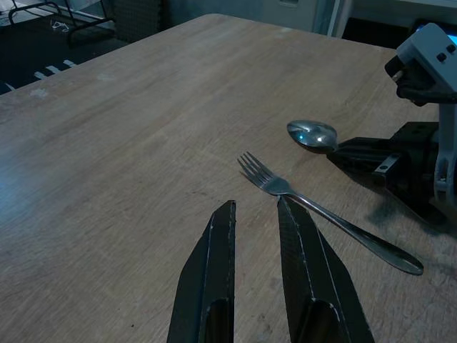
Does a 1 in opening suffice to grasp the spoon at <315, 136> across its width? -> nope
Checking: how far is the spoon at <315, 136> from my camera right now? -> 12.9 in
